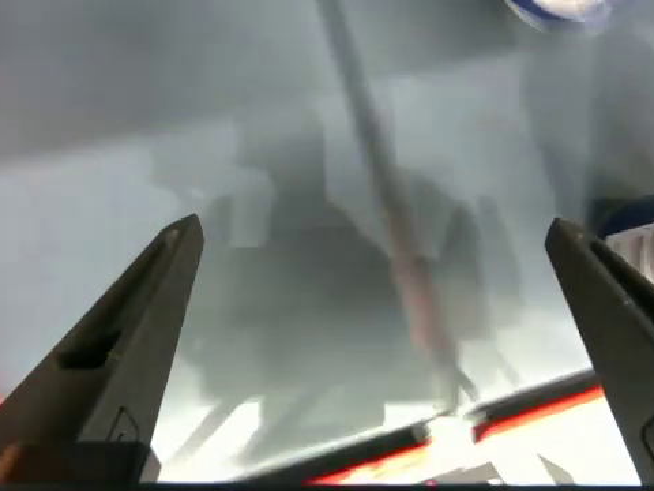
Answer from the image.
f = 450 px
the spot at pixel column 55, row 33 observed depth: 0.195 metres.
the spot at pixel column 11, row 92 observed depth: 0.189 metres.
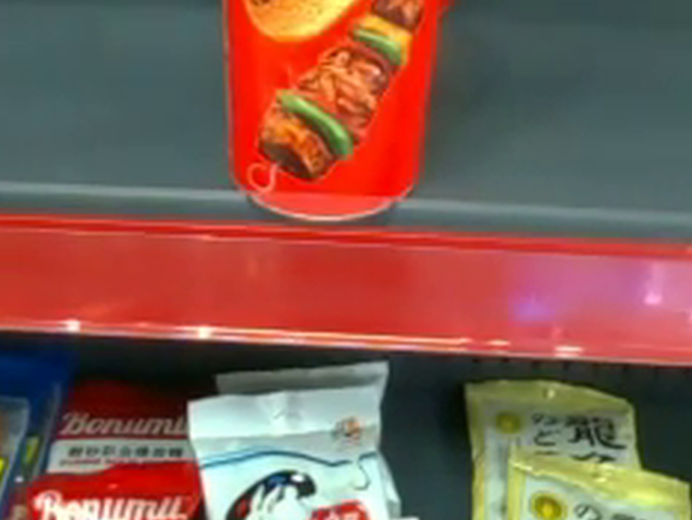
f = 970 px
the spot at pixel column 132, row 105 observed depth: 0.370 metres.
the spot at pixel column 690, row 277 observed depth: 0.328 metres.
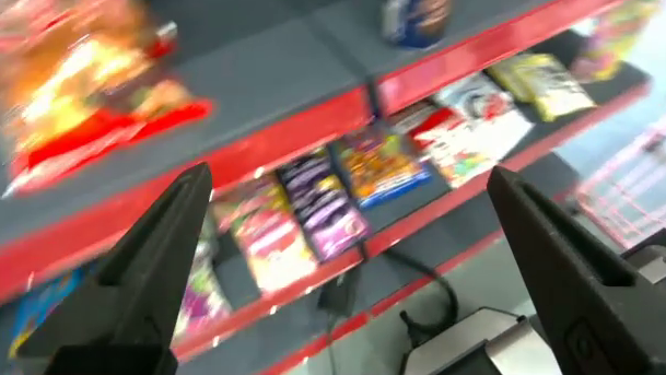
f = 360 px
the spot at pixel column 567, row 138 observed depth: 0.878 metres.
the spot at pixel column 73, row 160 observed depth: 0.321 metres.
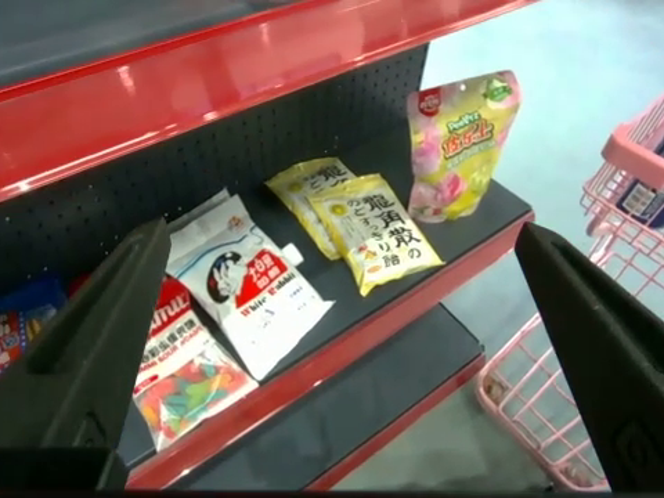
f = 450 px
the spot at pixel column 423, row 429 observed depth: 0.985 metres.
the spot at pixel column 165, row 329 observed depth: 0.516 metres.
